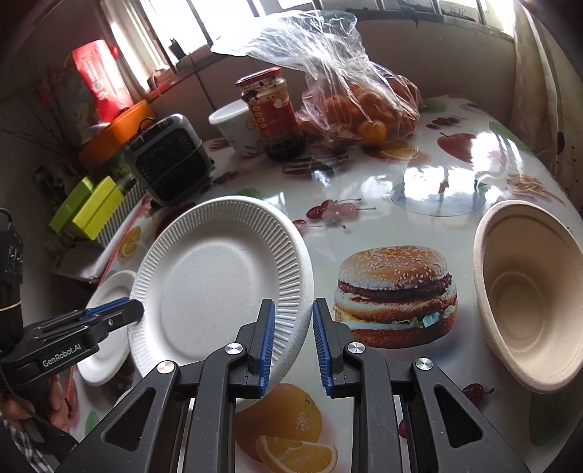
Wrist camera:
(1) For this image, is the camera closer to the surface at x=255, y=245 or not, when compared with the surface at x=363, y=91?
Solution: Yes.
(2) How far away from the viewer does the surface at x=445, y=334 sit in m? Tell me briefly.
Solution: Around 0.118 m.
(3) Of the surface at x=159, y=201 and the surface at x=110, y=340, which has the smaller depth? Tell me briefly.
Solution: That would be the surface at x=110, y=340.
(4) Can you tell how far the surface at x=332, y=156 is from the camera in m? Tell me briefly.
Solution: It's 0.283 m away.
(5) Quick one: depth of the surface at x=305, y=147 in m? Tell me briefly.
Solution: The surface at x=305, y=147 sits about 0.316 m away.
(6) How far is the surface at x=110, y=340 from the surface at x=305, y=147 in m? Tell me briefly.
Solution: Straight line: 0.391 m.
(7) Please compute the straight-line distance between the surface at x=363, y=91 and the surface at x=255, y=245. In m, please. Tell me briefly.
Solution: It's about 0.255 m.
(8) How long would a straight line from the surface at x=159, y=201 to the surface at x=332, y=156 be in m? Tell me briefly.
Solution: About 0.282 m apart.
